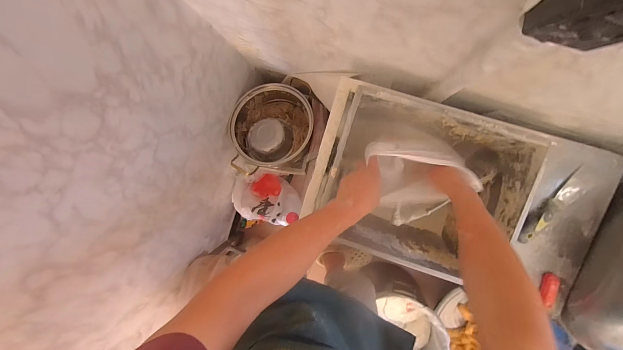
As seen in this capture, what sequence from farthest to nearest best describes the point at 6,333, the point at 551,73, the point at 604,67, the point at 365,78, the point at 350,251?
the point at 350,251 > the point at 365,78 > the point at 6,333 > the point at 551,73 > the point at 604,67

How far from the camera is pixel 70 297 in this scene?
514 mm

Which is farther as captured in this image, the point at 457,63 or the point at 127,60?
the point at 127,60

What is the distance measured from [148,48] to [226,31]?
0.735ft

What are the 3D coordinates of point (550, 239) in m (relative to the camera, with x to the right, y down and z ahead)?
(0.498, 0.135, 0.550)

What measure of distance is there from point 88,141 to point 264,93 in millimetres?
597

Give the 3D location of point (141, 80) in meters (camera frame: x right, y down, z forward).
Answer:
(-0.324, -0.180, 0.502)

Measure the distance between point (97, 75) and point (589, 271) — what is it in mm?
957

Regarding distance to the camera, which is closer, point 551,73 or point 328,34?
point 551,73

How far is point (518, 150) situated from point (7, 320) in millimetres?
991

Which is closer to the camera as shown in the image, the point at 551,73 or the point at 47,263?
the point at 551,73

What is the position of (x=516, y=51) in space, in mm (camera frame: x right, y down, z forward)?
(253, -152, 326)

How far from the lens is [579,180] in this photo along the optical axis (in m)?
0.53

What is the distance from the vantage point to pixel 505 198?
1.876 feet

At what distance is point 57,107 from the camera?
374 mm

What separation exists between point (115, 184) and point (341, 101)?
0.49m

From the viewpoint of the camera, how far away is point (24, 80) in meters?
0.33

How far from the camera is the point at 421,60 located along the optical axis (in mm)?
456

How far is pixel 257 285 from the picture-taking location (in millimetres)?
349

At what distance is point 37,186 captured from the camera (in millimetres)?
387

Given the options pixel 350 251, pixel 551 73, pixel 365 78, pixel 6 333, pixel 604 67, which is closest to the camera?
pixel 604 67

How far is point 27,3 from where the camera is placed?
310 millimetres

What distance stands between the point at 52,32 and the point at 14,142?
5.95 inches
